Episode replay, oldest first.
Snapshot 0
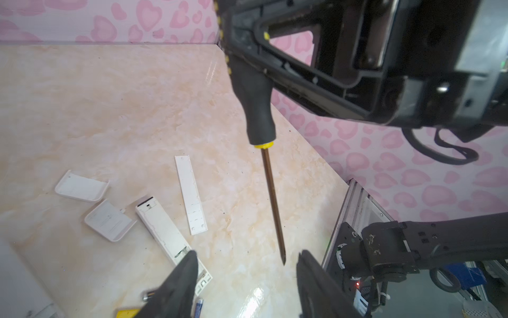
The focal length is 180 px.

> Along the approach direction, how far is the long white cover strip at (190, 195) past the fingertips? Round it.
Around 0.21 m forward.
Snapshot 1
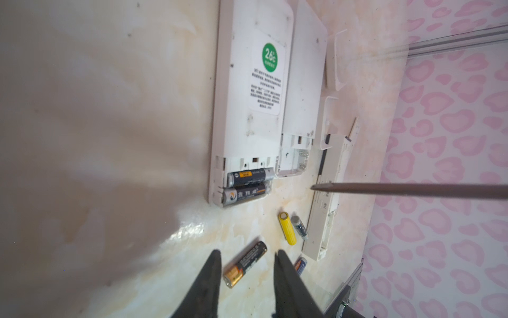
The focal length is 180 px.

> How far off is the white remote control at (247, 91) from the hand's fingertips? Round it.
0.09 m away.
